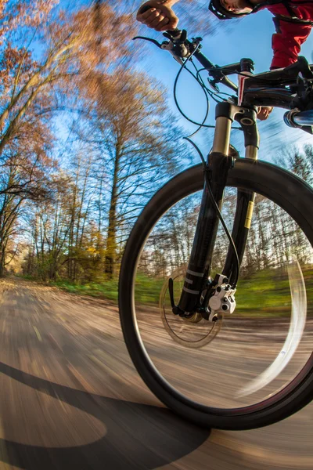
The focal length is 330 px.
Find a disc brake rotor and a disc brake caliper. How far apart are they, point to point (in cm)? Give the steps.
Disc brake rotor: pixel (188, 325), depth: about 81.2 cm
Disc brake caliper: pixel (221, 298), depth: about 73.3 cm
Difference in the image plane: about 10.6 cm
Depth difference = 81.2 - 73.3 = 7.9 cm
Total distance = sqrt(difference in the image plane^2 + depth difference^2) = sqrt(10.6^2 + 7.9^2) = 13.2 cm
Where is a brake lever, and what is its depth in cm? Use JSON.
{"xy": [149, 40], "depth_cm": 91.5}
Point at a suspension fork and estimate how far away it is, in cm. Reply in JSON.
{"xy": [209, 207], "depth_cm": 76.2}
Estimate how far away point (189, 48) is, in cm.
89.3
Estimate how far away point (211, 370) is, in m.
0.797
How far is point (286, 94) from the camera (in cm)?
73.1
